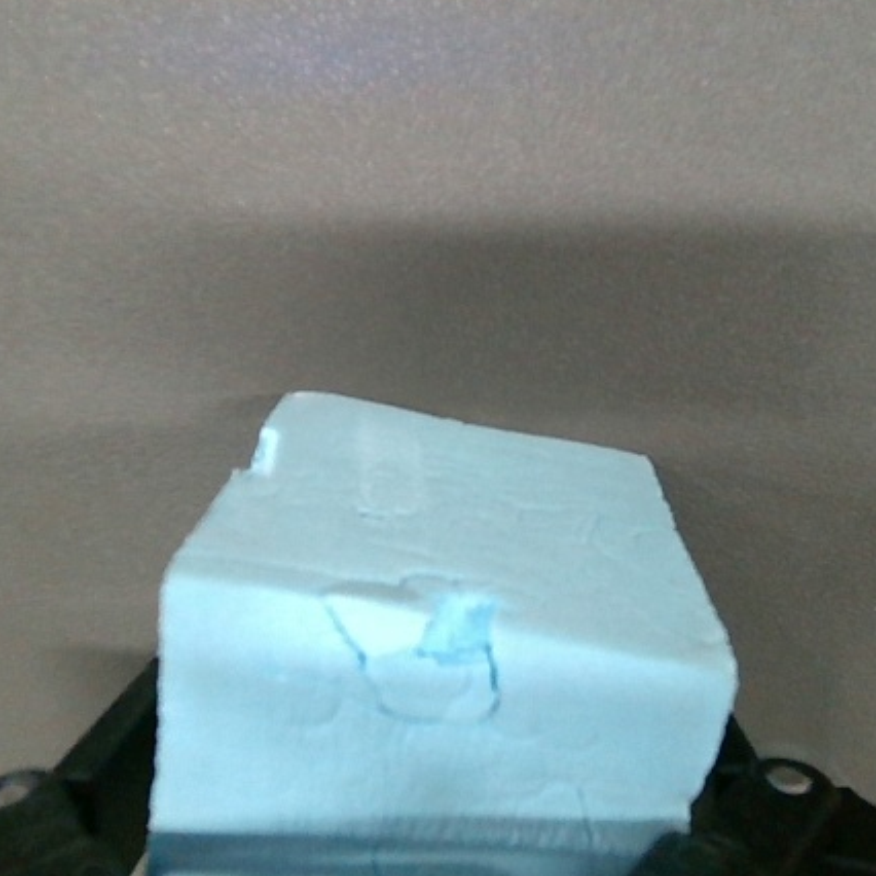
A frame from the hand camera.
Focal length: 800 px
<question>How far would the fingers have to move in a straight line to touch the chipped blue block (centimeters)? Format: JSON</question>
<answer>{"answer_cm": 9}</answer>
